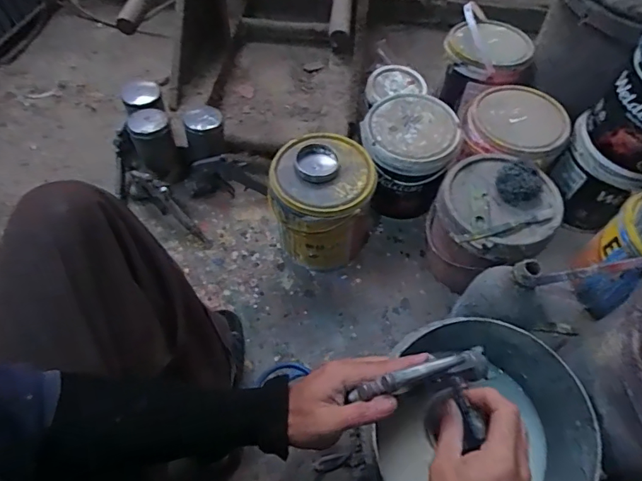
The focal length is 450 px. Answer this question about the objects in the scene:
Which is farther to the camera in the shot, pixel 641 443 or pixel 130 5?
pixel 130 5

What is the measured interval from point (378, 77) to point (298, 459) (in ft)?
2.661

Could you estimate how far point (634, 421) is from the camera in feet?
1.714

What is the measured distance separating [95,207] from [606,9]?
0.856m

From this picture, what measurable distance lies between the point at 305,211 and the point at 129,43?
3.247ft

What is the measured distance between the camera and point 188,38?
1.056m

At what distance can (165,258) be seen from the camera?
61.5cm

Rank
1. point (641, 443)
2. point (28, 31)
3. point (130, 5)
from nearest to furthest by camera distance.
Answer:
point (641, 443) < point (130, 5) < point (28, 31)

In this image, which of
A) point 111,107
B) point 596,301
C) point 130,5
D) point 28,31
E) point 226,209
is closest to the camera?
point 130,5

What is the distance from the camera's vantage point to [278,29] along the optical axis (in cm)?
134.0

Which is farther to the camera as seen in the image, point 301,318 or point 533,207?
point 301,318

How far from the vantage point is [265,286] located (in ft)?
2.968

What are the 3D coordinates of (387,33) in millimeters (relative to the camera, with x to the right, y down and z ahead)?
(199, -620, 1357)

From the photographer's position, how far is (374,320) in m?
0.872

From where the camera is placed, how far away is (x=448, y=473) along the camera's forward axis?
1.161 feet

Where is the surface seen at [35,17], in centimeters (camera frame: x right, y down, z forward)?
(-82.7, -64.6, 131.5)

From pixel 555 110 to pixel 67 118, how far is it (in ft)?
3.683

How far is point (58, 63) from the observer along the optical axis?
50.39 inches

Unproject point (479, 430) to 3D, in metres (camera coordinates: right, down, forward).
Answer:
(0.136, 0.163, 0.388)

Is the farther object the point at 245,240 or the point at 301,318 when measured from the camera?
the point at 245,240

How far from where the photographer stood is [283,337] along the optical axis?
2.819ft

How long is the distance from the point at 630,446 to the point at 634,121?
493 millimetres

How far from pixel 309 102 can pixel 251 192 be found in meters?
0.327
